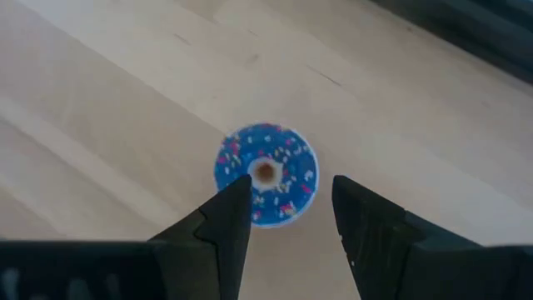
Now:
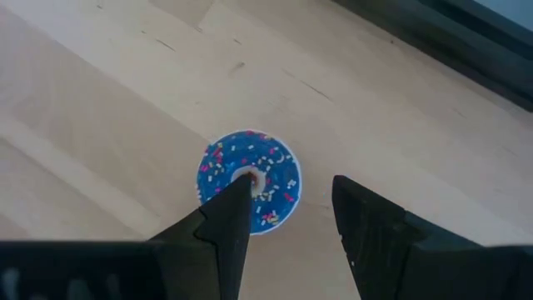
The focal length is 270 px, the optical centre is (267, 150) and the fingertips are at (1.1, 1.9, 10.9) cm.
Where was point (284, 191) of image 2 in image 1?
[302, 182]
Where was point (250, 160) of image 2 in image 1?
[266, 152]
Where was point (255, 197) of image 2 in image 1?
[272, 189]
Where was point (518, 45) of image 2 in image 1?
out of view
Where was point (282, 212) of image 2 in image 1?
[300, 203]
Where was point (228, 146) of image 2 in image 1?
[245, 138]
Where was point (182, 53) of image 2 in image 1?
[198, 47]
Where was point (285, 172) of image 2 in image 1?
[302, 164]
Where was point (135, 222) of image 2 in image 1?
[153, 214]
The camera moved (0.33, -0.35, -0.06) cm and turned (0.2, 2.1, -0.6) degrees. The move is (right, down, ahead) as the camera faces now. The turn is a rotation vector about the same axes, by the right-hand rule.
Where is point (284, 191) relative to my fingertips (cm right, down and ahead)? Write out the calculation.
In image 1: (302, 182)
Lens distortion: small
Corrected for the turn = (302, 182) rotated by (-0.2, -2.1, 0.6) degrees = (292, 183)
Disparity in x = 292 − 284 = 8 px, too small to triangulate
Depth by eye ≈ 12.0 cm
Right of the camera = (x − centre x) × depth ÷ focal length = (284 − 267) × 12.0 ÷ 270 = 0.8 cm
Down from the camera = (y − centre y) × depth ÷ focal length = (191 − 150) × 12.0 ÷ 270 = 1.8 cm
Offset = (right, down, depth) − fingertips = (0.8, 1.8, 12.0) − (1.1, 1.9, 10.9) = (-0.3, -0.1, 1.1) cm
Is that point where the fingertips would close? maybe
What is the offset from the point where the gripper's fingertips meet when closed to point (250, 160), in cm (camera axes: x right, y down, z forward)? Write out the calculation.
In image 1: (266, 152)
Lens distortion: small
Corrected for the turn = (266, 152) rotated by (-0.2, -2.1, 0.6) degrees = (256, 153)
Disparity in y = 153 − 160 = -7 px, too small to triangulate
Depth by eye ≈ 12.2 cm
Right of the camera = (x − centre x) × depth ÷ focal length = (250 − 267) × 12.2 ÷ 270 = -0.8 cm
Down from the camera = (y − centre y) × depth ÷ focal length = (160 − 150) × 12.2 ÷ 270 = 0.5 cm
Offset = (right, down, depth) − fingertips = (-0.8, 0.5, 12.2) − (1.1, 1.9, 10.9) = (-1.9, -1.4, 1.3) cm
Is that point where the fingertips would close? no
